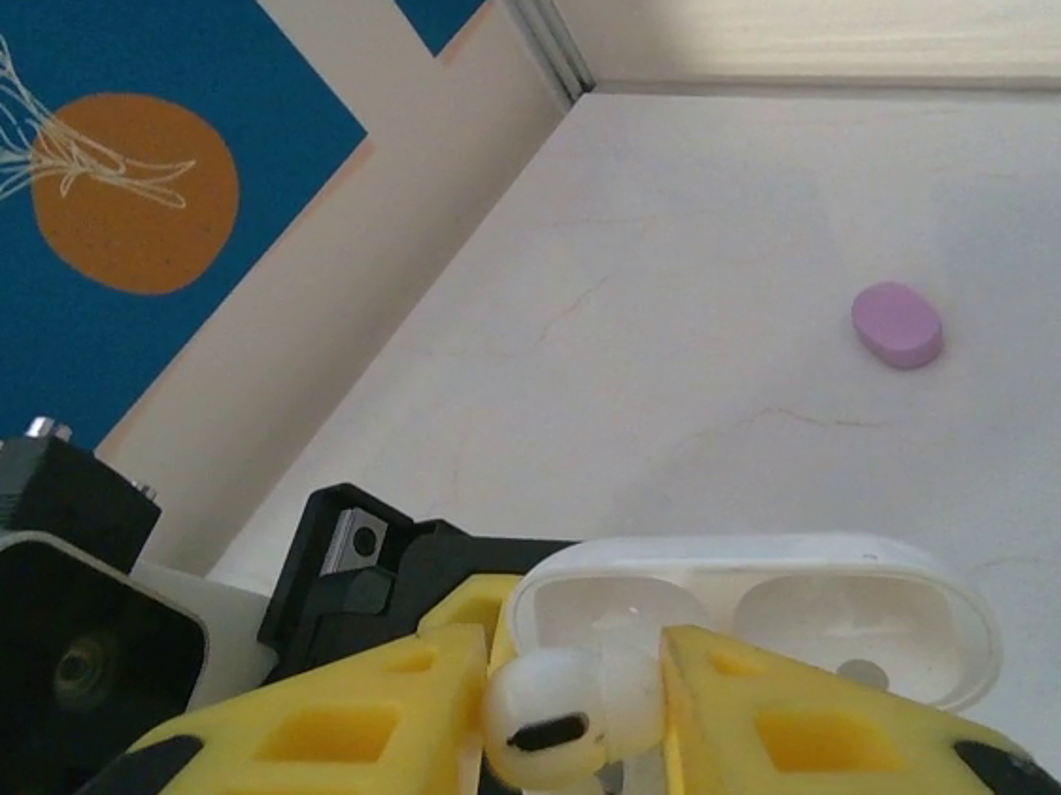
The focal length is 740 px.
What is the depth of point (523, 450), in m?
0.578
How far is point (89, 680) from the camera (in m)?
0.090
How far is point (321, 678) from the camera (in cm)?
7.4
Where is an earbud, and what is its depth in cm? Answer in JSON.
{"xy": [569, 714], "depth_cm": 8.1}
